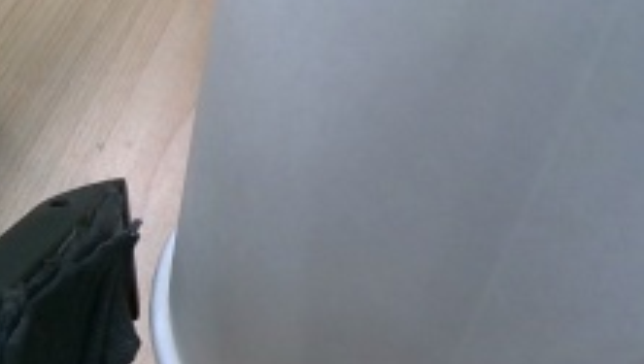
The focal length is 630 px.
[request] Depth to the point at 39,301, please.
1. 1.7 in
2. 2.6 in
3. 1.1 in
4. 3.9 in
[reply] 2. 2.6 in
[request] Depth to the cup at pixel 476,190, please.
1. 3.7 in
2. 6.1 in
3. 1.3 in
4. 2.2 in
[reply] 4. 2.2 in
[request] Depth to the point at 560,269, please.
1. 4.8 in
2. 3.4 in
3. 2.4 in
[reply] 3. 2.4 in
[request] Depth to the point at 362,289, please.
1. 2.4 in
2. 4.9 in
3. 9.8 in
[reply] 1. 2.4 in
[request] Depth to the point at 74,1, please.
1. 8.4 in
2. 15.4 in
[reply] 1. 8.4 in
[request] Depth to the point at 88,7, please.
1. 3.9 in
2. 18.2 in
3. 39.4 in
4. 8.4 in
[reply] 4. 8.4 in
